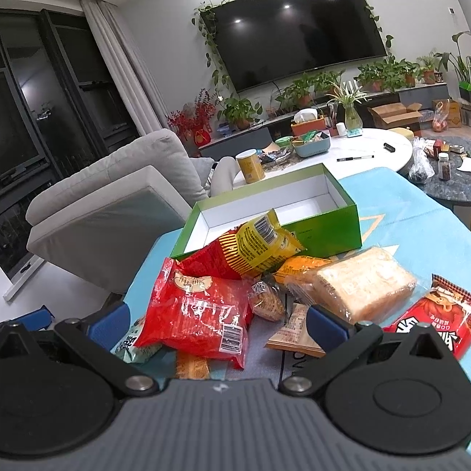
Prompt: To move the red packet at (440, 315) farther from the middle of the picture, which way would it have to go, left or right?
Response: right

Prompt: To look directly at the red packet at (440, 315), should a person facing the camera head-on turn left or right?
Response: left

